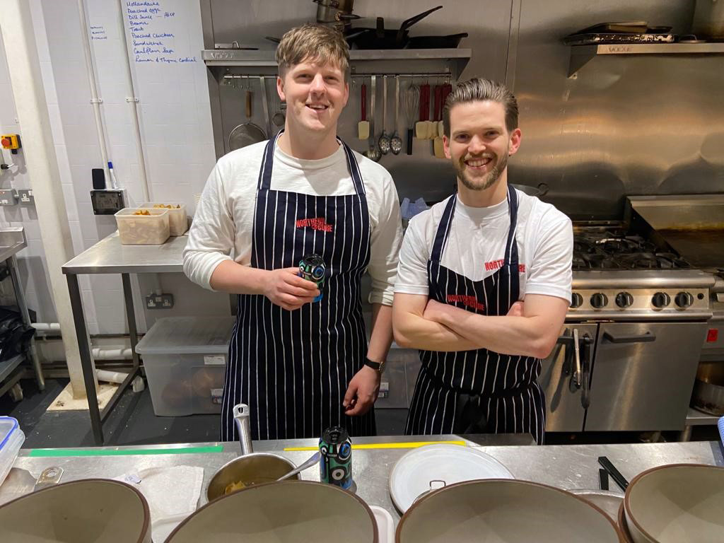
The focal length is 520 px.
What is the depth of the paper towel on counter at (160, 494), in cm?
95.7
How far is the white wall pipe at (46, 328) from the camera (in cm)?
318.4
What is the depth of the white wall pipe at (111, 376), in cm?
319.1
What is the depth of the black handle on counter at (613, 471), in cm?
100.0
